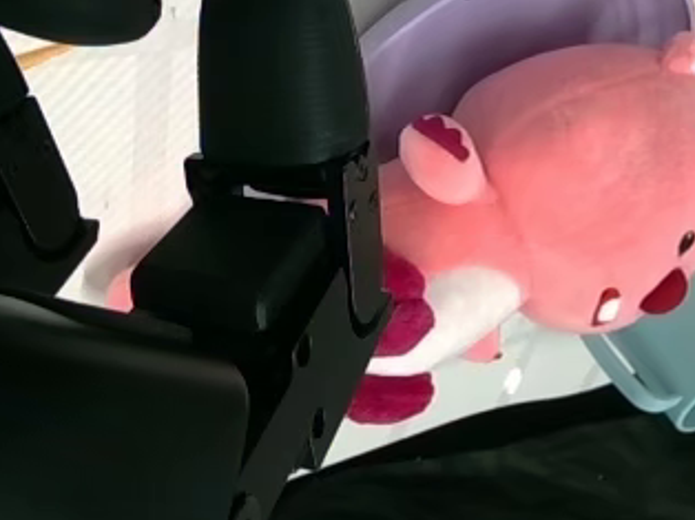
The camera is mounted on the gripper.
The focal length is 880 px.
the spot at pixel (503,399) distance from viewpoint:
0.652m
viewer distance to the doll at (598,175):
0.305m
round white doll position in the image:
not visible
